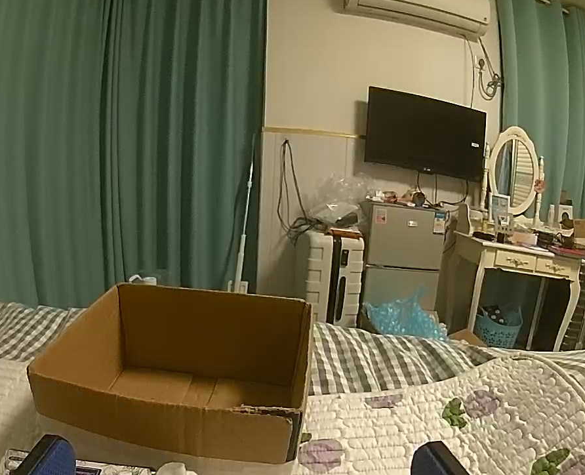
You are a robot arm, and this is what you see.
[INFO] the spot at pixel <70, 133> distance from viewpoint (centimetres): 174
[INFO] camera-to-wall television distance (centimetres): 216
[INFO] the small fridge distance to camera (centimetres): 192
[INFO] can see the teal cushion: No.
